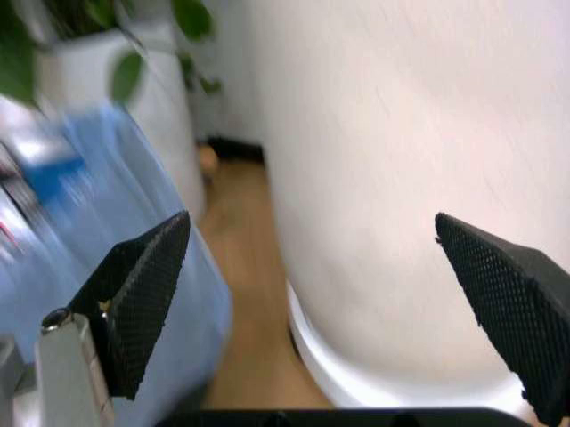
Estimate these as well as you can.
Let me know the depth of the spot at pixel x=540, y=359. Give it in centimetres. 7
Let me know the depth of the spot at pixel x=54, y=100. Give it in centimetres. 56
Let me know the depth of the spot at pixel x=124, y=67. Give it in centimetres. 49
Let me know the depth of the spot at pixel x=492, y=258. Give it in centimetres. 9
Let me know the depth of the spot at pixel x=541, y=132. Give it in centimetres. 19
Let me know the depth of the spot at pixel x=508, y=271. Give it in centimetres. 8
